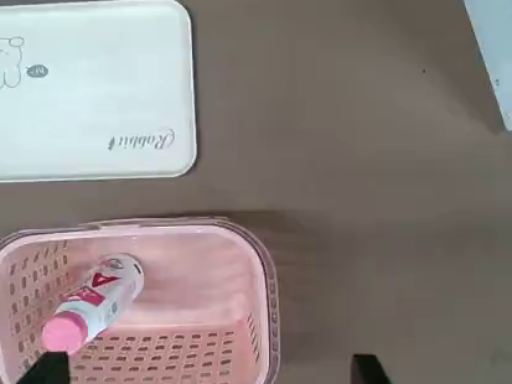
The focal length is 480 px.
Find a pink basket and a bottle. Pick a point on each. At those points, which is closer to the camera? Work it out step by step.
Pink basket: pixel (194, 346), depth: about 60.9 cm
Bottle: pixel (89, 310), depth: about 48.4 cm
Depths: 48.4 < 60.9
Closer to the camera: bottle
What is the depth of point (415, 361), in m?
0.651
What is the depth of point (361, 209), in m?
0.625
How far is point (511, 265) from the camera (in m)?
0.627
